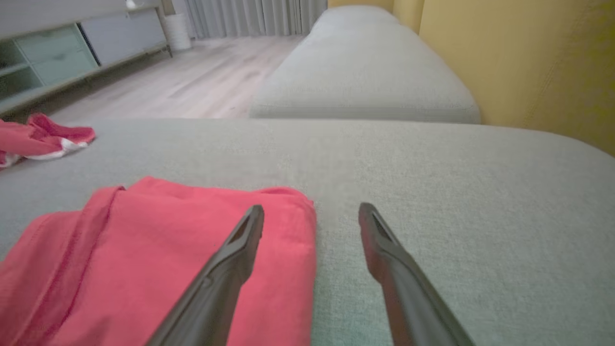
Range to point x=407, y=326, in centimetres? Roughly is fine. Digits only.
6
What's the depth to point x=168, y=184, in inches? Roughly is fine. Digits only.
9
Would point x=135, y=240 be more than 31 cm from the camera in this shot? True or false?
false
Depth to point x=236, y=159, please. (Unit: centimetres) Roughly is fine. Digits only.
30
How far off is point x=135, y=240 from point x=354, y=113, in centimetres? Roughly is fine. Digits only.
47
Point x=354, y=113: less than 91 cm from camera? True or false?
true
